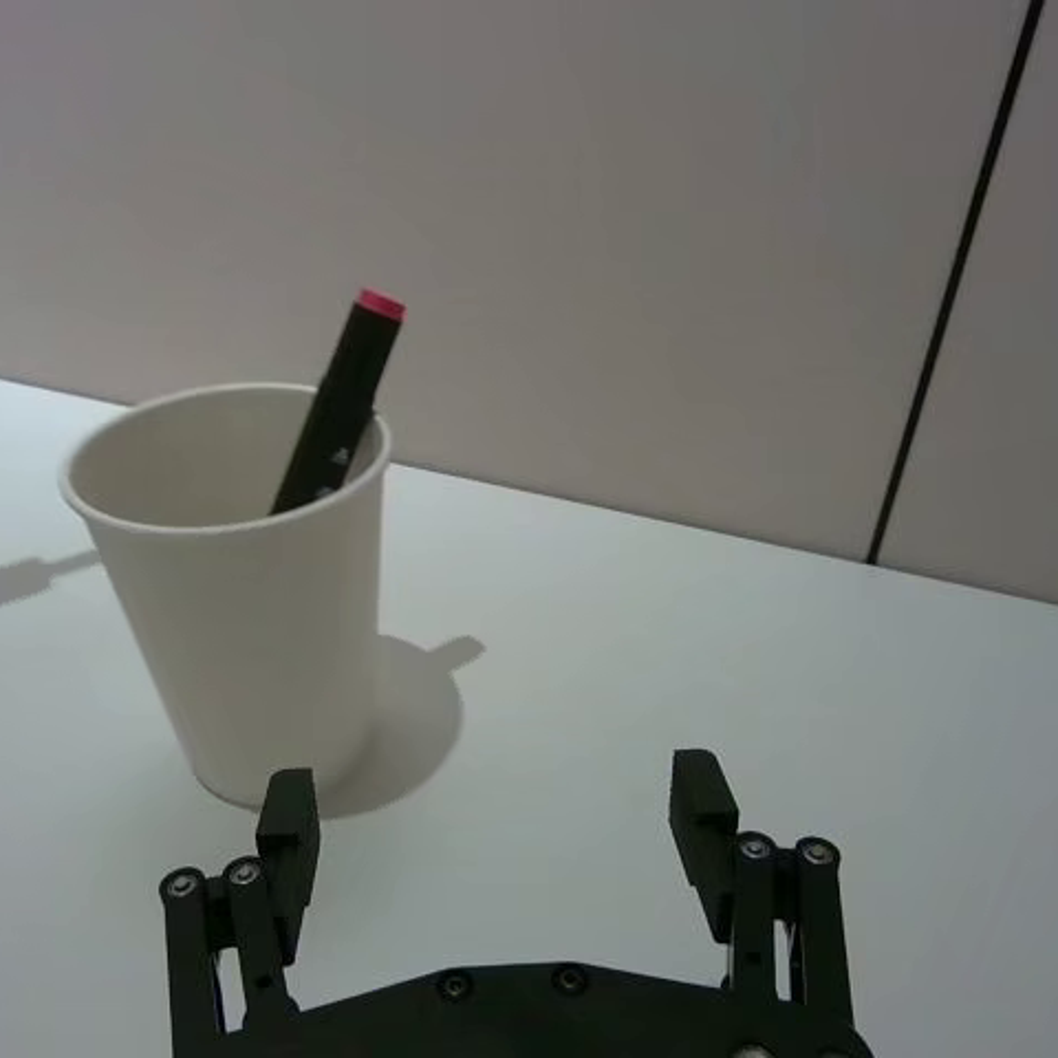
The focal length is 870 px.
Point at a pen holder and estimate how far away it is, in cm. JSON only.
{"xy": [247, 583], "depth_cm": 23.6}
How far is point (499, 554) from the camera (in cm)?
41.5
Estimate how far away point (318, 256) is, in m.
0.432
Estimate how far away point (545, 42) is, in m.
0.340
